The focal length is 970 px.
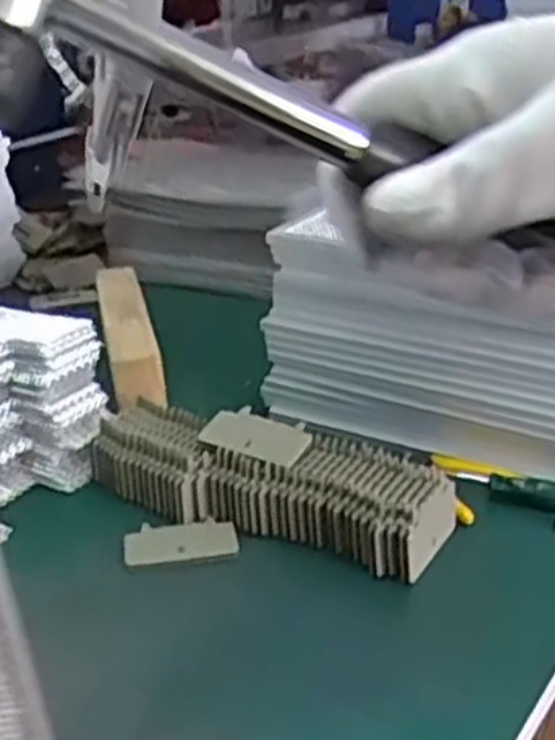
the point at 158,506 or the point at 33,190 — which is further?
the point at 33,190

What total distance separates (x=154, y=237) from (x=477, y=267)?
3.340ft

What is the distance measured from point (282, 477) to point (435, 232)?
1.661 feet

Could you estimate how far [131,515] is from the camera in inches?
31.33

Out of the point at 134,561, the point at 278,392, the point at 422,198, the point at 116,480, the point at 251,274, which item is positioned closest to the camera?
the point at 422,198

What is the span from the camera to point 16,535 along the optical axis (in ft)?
2.49

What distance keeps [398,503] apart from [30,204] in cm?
76.4

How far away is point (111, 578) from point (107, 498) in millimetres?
124

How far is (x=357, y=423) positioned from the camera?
877mm

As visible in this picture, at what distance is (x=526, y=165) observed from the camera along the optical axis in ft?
0.78

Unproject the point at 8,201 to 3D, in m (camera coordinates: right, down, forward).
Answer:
(-0.342, -0.213, 1.247)

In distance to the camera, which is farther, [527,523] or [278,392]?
[278,392]

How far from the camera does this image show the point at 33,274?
4.215ft

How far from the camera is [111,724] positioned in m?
0.52

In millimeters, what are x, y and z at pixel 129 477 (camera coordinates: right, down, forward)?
(-121, 89, 792)

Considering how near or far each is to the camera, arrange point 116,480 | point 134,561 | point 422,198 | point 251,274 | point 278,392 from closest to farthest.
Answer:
point 422,198, point 134,561, point 116,480, point 278,392, point 251,274

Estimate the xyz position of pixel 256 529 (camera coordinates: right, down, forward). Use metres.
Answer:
(-0.016, 0.122, 0.743)

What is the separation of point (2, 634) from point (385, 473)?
0.38 m

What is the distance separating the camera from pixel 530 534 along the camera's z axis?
743 millimetres

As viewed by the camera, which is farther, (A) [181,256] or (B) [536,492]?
(A) [181,256]

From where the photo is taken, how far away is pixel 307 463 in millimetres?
747

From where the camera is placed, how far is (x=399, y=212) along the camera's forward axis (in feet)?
0.80
